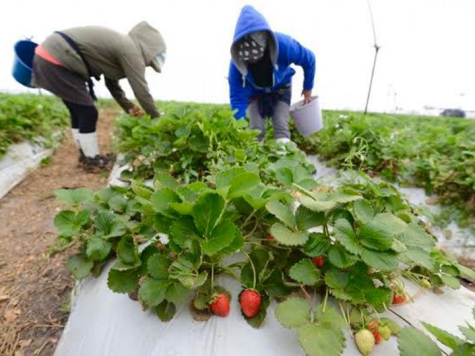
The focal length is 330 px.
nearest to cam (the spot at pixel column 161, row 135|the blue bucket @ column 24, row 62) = spot at pixel column 161, row 135
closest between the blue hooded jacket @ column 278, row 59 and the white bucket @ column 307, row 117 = blue hooded jacket
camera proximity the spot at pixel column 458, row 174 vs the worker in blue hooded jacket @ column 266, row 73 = spot at pixel column 458, row 174
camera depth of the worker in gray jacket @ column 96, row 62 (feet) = 6
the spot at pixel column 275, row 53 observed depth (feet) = 6
